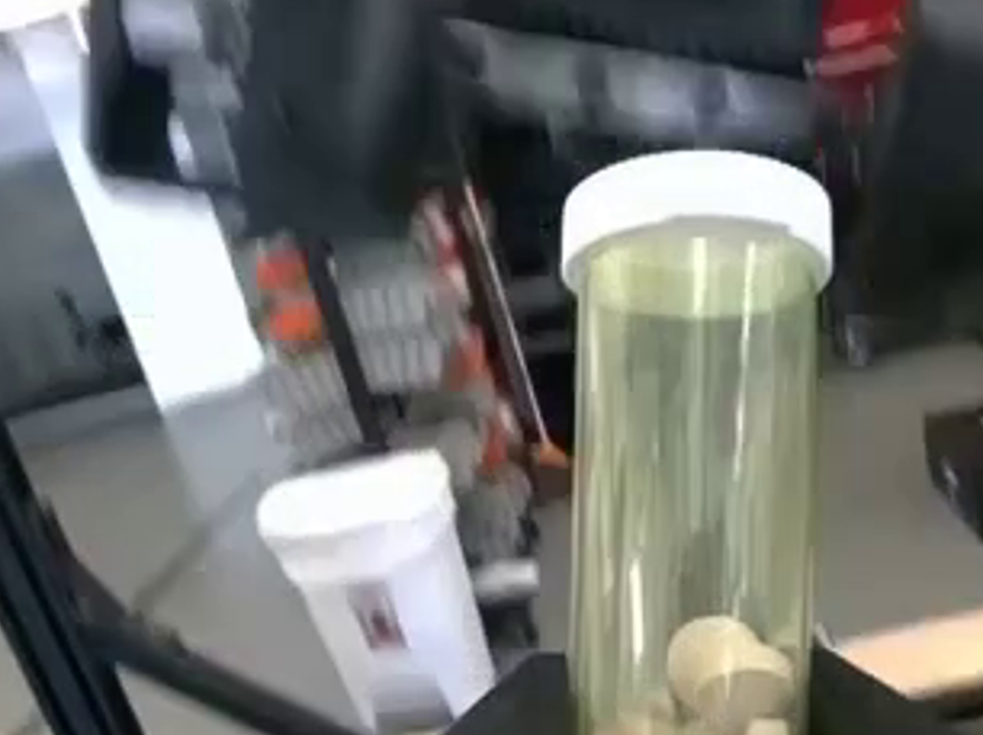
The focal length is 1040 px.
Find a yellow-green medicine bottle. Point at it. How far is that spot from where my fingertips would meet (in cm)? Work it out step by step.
Where the fingertips would meet: at (670, 688), depth ≈ 10.9 cm
Yellow-green medicine bottle: at (701, 540), depth ≈ 9.9 cm
Forward = object depth − fingertip depth = 9.9 − 10.9 = -1.0 cm
Right of the fingertips ≈ 0.2 cm
Down from the fingertips ≈ -1.6 cm
Straight-line distance = √(forward² + right² + down²) = √((-1.0)² + 0.2² + (-1.6)²) = 1.9 cm
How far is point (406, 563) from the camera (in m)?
2.346
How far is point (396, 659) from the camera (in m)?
2.446
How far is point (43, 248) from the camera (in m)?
4.807
